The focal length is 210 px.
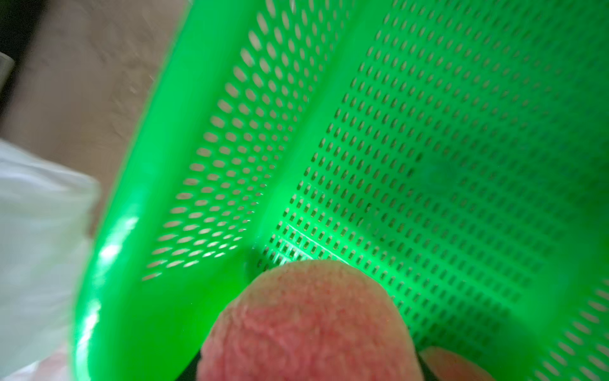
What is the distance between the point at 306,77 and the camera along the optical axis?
13.9cm

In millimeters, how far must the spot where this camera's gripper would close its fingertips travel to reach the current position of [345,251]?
76

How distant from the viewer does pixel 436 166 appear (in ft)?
0.494

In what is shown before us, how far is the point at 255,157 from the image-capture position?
5.28 inches

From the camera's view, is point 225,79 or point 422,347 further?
point 422,347

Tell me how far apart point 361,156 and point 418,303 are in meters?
0.109

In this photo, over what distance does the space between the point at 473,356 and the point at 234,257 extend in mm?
185

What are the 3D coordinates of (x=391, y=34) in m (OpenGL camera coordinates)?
(0.063, 0.103, -0.151)

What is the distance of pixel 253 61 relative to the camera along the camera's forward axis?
0.098 m

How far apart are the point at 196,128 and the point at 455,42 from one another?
17.3 cm

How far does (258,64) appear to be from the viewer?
10.1cm

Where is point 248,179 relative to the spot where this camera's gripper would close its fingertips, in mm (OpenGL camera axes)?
(-36, 57, -43)

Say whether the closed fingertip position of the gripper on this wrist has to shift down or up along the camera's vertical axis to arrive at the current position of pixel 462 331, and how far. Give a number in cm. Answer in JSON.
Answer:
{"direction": "down", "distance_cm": 4.4}

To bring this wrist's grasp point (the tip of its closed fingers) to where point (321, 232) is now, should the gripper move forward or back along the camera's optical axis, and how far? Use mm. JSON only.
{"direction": "forward", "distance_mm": 71}

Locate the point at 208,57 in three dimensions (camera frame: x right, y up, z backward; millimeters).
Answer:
(-36, 47, -81)

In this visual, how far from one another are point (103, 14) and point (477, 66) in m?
0.316

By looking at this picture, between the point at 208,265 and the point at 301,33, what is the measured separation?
145mm

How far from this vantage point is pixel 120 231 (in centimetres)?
8.7

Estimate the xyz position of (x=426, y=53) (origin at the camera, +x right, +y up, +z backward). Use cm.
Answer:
(8.6, 8.9, -14.8)

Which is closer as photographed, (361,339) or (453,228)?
(361,339)

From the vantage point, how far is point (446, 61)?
5.76 inches

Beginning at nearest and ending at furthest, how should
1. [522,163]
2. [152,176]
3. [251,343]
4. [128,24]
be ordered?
[251,343]
[152,176]
[522,163]
[128,24]

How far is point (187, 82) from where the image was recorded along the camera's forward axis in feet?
0.263

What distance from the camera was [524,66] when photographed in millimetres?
138

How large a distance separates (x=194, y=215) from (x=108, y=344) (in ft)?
0.210

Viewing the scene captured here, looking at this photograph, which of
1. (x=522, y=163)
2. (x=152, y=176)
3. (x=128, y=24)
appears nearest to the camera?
(x=152, y=176)

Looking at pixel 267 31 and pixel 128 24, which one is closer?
pixel 267 31
